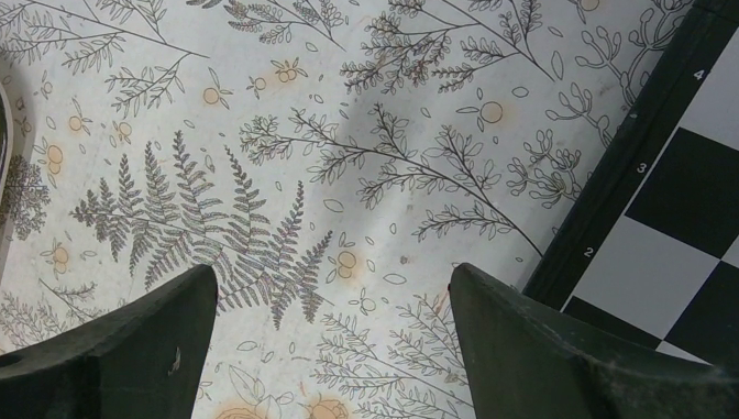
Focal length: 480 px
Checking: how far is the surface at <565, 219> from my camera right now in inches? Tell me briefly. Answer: 7.4 inches, roughly.
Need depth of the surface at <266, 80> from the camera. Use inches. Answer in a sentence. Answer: I'd say 8.9 inches.
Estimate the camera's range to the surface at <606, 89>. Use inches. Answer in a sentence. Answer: The surface at <606, 89> sits about 7.7 inches away.
